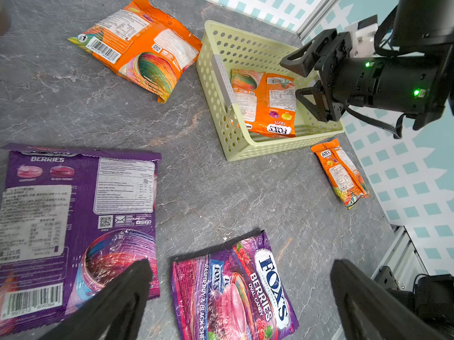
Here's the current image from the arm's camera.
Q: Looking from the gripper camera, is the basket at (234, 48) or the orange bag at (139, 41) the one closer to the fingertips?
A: orange bag
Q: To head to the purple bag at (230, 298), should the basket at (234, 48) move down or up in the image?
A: down
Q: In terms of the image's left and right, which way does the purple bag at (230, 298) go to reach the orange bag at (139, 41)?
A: left
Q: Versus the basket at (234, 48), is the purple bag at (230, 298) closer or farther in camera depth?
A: closer
